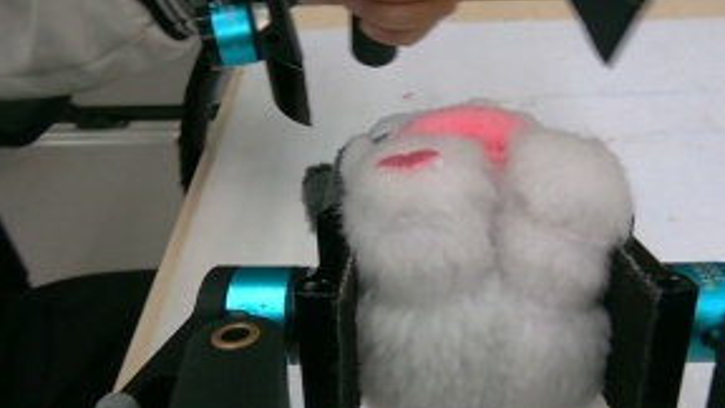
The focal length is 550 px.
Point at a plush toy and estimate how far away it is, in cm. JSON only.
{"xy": [484, 197], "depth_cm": 8.3}
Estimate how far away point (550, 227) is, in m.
0.084
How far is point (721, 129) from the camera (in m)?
0.416
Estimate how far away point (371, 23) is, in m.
0.238
